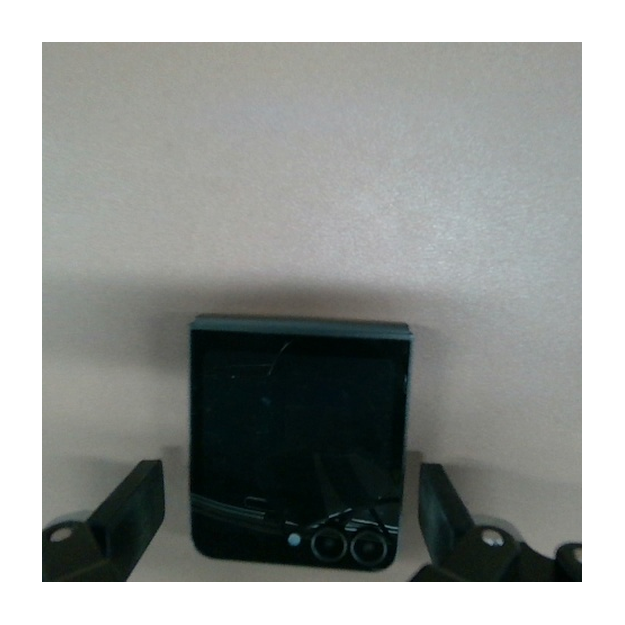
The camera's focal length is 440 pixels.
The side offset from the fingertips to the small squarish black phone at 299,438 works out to 0.3 centimeters right.
